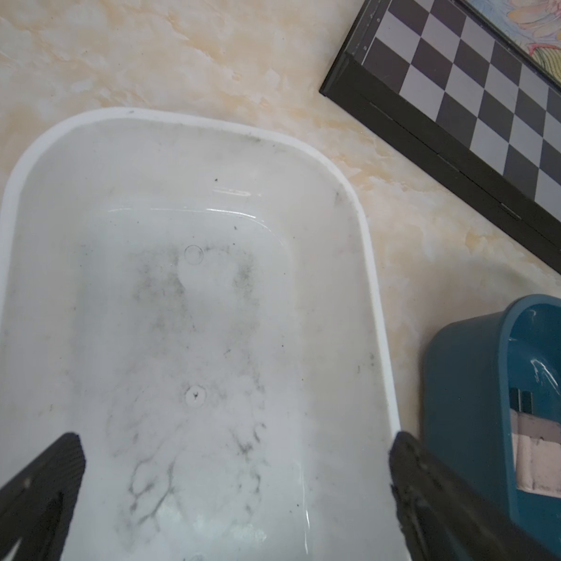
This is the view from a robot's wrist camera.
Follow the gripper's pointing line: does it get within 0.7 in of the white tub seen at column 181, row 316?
nope

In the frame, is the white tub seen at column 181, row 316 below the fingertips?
nope

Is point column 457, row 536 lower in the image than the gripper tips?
yep

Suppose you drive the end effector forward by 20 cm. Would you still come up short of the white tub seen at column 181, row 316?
nope

